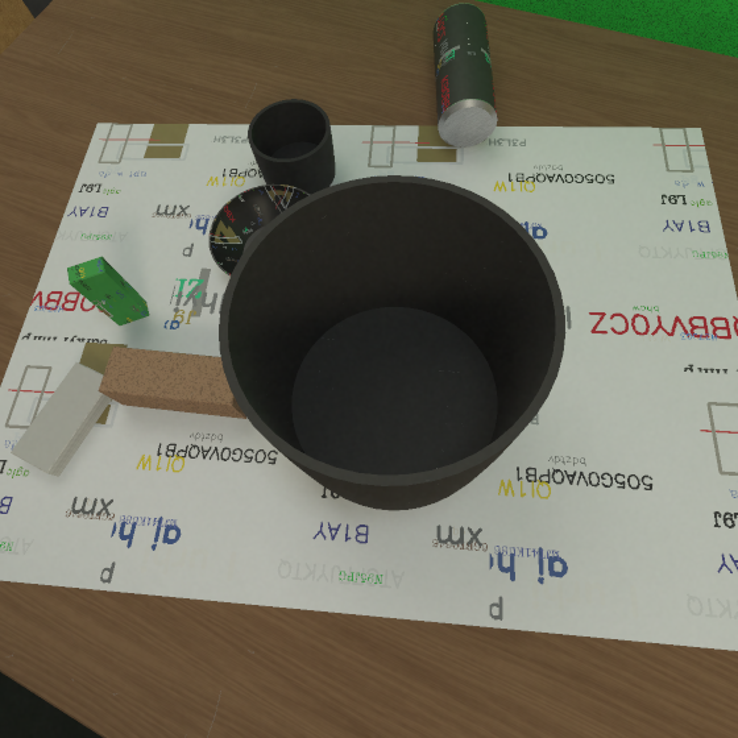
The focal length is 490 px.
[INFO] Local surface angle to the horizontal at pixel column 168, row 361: 0°
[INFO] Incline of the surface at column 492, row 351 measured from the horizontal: 87°
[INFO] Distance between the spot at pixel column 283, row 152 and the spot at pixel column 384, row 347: 23 centimetres
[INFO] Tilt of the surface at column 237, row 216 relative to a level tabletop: 51°
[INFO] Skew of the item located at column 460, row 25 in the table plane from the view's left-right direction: 89°
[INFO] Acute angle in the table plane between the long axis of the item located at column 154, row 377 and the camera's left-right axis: 7°
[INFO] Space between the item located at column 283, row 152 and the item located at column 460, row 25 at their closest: 10 centimetres
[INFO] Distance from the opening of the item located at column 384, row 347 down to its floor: 14 centimetres
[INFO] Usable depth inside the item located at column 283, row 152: 4 centimetres
